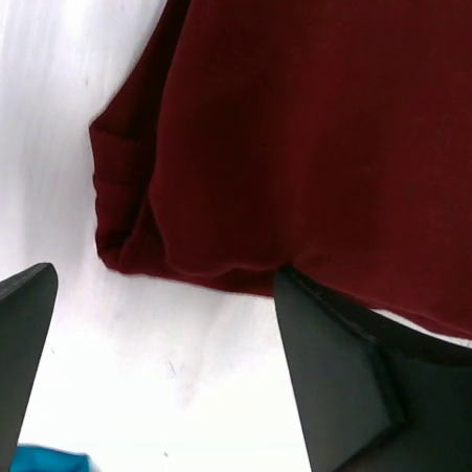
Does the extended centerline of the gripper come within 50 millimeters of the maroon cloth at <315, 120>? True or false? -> false
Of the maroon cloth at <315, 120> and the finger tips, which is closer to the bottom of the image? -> the finger tips
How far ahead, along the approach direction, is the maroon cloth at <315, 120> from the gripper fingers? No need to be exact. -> 4 centimeters
